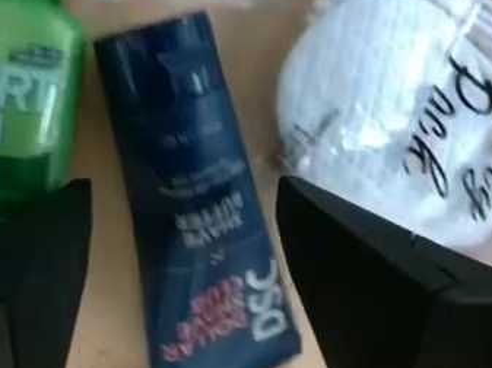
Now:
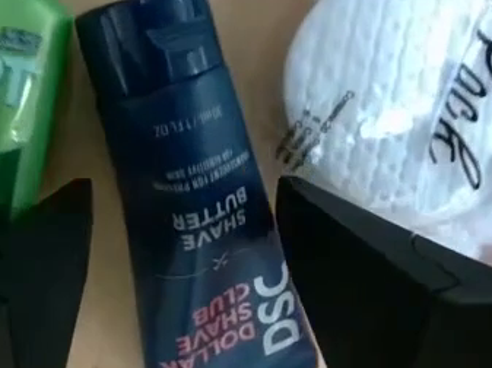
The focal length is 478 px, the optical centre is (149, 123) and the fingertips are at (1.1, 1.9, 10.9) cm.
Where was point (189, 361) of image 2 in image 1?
[188, 345]
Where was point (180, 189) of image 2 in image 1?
[184, 193]
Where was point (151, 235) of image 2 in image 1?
[155, 233]
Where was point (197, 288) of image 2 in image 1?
[196, 280]
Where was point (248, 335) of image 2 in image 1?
[241, 322]
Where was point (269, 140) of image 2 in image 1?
[262, 149]
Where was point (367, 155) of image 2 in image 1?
[348, 166]
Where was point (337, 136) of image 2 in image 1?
[323, 148]
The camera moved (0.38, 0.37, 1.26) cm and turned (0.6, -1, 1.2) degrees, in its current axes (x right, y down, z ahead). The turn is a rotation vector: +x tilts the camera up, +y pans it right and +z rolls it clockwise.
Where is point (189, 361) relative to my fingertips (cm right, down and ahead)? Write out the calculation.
Match in image 1: (188, 345)
Lens distortion: small
With the camera's turn undone = (188, 345) rotated by (-0.6, 1, -1.2) degrees = (201, 351)
Shift in x = 201 - 189 = 12 px
Pixels from centre = 201 - 149 = 52 px
Depth = (focal length * move right - pixels from centre * move ahead) / shift = (478 * 0.38 - 52 * 1.26) / 12 = (181.64 - 65.52) / 12 = 116.12 / 12 = 9.7 cm
Right of the camera = (x - centre x) * depth / focal length = (189 - 149) * 9.7 / 478 = 0.8 cm
Down from the camera = (y - centre y) * depth / focal length = (361 - 123) * 9.7 / 478 = 4.8 cm
From the fingertips = (right, down, depth) - fingertips = (0.8, 4.8, 9.7) - (1.1, 1.9, 10.9) = (-0.3, 2.9, -1.2) cm
Is that point where the fingertips would close? no
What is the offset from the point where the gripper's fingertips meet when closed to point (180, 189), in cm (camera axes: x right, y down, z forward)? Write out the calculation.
Match in image 1: (184, 193)
Lens distortion: small
With the camera's turn undone = (184, 193) rotated by (-0.6, 1, -1.2) degrees = (194, 197)
Shift in x = 194 - 180 = 14 px
Pixels from centre = 194 - 149 = 45 px
Depth = (focal length * move right - pixels from centre * move ahead) / shift = (478 * 0.38 - 45 * 1.26) / 14 = (181.64 - 56.7) / 14 = 124.94 / 14 = 8.9 cm
Right of the camera = (x - centre x) * depth / focal length = (180 - 149) * 8.9 / 478 = 0.6 cm
Down from the camera = (y - centre y) * depth / focal length = (189 - 123) * 8.9 / 478 = 1.2 cm
From the fingertips = (right, down, depth) - fingertips = (0.6, 1.2, 8.9) - (1.1, 1.9, 10.9) = (-0.5, -0.7, -2.0) cm
Is that point where the fingertips would close? maybe
